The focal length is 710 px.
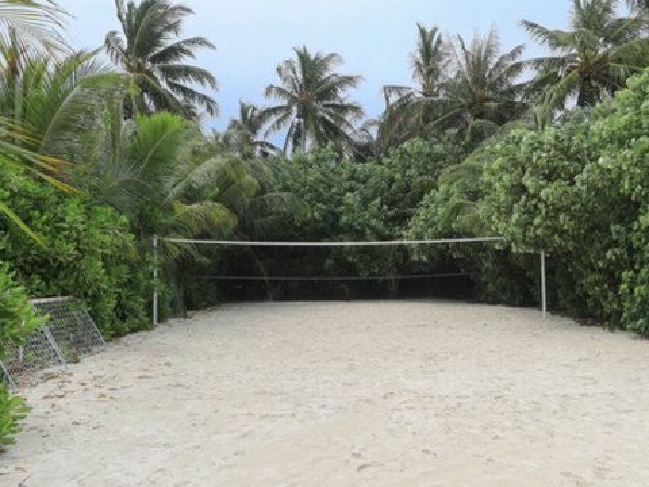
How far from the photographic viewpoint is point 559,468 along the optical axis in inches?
125

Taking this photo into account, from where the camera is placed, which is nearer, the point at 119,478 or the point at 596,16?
the point at 119,478

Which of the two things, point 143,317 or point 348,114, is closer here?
point 143,317

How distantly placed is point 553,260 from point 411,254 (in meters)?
5.75

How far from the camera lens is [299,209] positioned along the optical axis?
665 inches

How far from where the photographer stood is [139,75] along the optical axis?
20.8 meters

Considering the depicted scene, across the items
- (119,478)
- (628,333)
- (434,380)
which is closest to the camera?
(119,478)

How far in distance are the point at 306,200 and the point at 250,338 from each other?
9760 millimetres

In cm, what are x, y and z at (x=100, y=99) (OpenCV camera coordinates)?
(-254, -164, 826)

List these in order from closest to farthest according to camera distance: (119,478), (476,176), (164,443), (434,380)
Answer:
(119,478)
(164,443)
(434,380)
(476,176)

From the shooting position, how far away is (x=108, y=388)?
5.55 m

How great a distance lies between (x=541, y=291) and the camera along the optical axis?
39.1ft

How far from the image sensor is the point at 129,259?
950 centimetres

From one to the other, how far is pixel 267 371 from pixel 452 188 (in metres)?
9.32

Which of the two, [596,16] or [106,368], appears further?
[596,16]

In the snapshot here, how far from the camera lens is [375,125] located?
2585cm

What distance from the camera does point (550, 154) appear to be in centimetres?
883

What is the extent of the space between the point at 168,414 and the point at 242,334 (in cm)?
514

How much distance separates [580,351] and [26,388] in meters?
5.26

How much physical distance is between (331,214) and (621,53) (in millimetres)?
8013

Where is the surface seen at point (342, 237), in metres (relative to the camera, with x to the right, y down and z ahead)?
(0.50, -0.16, 18.56)

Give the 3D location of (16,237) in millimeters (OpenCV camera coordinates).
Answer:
(-3046, -61, 7230)

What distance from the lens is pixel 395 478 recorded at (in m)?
3.13
